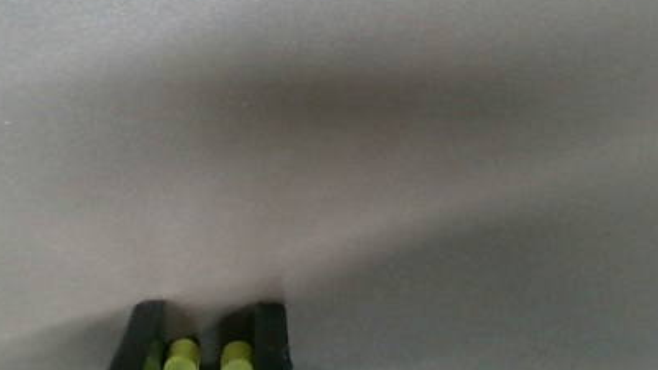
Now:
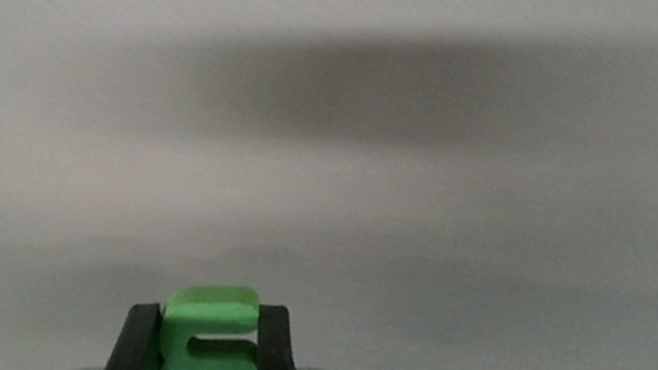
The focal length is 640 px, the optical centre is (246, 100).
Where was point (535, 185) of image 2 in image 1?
[443, 322]
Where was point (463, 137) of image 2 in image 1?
[344, 299]
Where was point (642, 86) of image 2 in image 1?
[510, 180]
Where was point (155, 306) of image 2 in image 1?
on the gripper
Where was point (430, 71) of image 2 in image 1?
[279, 242]
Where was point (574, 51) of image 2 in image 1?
[423, 169]
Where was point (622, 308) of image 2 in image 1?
out of view
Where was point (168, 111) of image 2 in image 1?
out of view
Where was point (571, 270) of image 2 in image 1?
out of view
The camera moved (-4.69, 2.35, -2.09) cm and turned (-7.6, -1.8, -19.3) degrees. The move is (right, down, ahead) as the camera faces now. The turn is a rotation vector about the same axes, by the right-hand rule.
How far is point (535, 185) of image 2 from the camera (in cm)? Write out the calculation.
Same point in image 1: (443, 322)
Lens distortion: small
Corrected for the turn = (443, 322) rotated by (7.6, 1.8, 19.3) degrees = (388, 287)
Disparity in x = 388 - 535 = -147 px
Pixels from centre = 388 - 246 = 142 px
Depth = (focal length * move right - pixels from centre * move ahead) / disparity = (640 * (-4.69) - 142 * (-2.09)) / (-147) = (-3001.6 - (-296.78)) / (-147) = -2704.82 / (-147) = 18.4 cm
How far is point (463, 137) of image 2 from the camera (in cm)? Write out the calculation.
Same point in image 1: (344, 299)
Lens distortion: small
Corrected for the turn = (344, 299) rotated by (7.6, 1.8, 19.3) degrees = (305, 235)
Disparity in x = 305 - 463 = -158 px
Pixels from centre = 305 - 246 = 59 px
Depth = (focal length * move right - pixels from centre * move ahead) / disparity = (640 * (-4.69) - 59 * (-2.09)) / (-158) = (-3001.6 - (-123.31)) / (-158) = -2878.29 / (-158) = 18.2 cm
